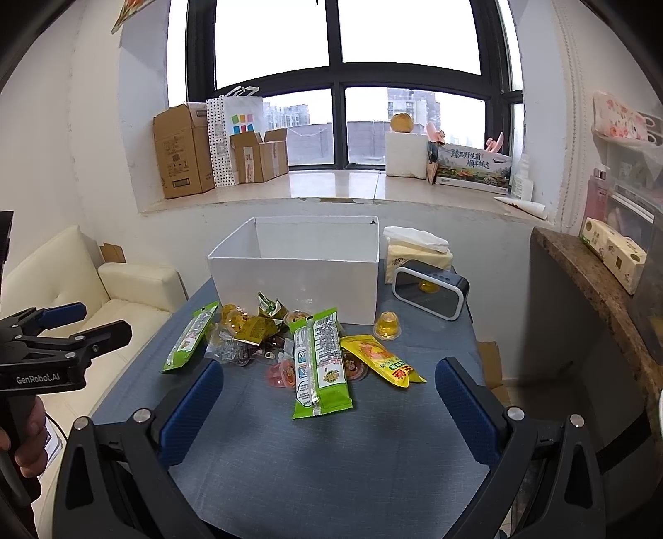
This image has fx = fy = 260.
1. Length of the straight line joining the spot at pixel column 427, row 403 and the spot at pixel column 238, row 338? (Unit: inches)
roughly 11.5 inches
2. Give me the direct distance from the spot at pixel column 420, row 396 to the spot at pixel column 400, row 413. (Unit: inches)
roughly 1.5 inches
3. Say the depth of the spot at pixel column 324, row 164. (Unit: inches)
roughly 44.2 inches
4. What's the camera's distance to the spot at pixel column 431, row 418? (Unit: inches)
roughly 10.6 inches
